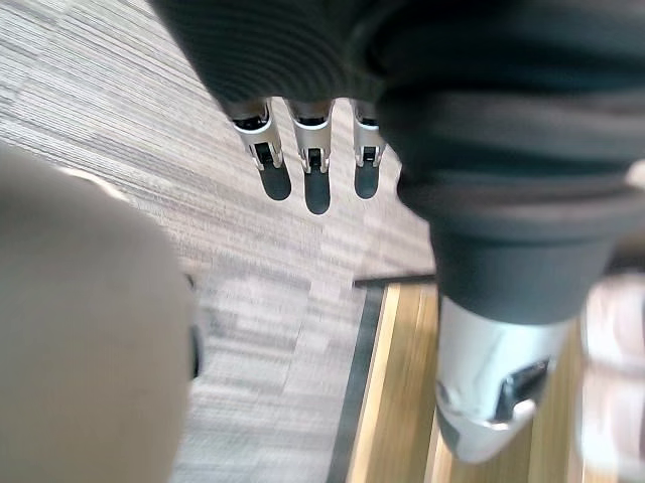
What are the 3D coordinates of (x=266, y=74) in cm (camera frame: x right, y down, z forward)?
(-1.5, -3.9, 6.9)

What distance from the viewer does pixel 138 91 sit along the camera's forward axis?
1.688 feet

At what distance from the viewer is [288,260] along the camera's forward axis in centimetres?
61.5

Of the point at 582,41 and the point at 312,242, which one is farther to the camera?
the point at 312,242

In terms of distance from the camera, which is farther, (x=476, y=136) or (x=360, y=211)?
(x=360, y=211)

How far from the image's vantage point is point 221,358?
0.53 m

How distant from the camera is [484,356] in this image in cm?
6.9

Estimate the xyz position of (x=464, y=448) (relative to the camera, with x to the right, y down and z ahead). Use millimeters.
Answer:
(37, 56, 85)

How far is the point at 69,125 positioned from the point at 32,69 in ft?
0.30

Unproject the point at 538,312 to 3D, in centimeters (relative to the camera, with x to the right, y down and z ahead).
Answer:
(4.2, 1.3, 6.2)

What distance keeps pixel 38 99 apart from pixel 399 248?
0.72m

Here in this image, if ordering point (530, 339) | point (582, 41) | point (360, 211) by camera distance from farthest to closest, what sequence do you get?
point (360, 211)
point (530, 339)
point (582, 41)

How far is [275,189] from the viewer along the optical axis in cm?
16.4

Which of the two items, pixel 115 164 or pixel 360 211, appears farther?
pixel 360 211

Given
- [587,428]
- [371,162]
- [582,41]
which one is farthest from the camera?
[587,428]

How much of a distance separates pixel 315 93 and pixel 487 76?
0.04 metres

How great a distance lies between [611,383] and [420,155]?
346 millimetres

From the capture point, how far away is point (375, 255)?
72.7 cm

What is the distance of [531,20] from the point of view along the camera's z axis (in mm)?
36

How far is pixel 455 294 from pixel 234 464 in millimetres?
607

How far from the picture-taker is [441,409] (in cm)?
8.6

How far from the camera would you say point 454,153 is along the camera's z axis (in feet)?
0.17

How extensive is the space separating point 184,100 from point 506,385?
64.3 cm
